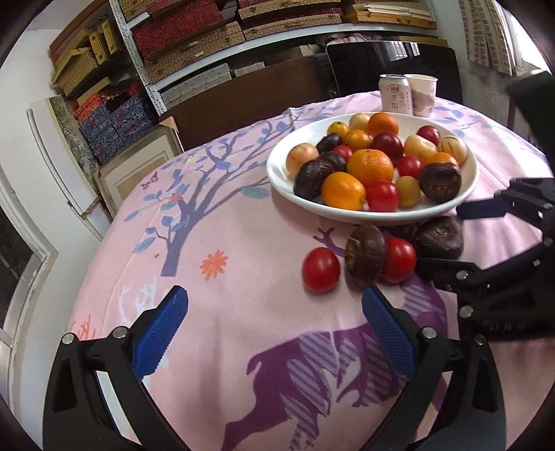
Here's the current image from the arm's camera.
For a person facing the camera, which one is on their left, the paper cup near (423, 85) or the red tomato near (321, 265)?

The paper cup.

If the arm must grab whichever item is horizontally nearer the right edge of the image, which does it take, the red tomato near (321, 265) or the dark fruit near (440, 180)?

The dark fruit.

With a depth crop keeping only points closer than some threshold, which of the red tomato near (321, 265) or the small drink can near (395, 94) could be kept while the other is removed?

The red tomato.

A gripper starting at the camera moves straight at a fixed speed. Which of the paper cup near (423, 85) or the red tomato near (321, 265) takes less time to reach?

The red tomato.

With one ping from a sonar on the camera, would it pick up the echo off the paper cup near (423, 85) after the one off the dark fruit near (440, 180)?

Yes.

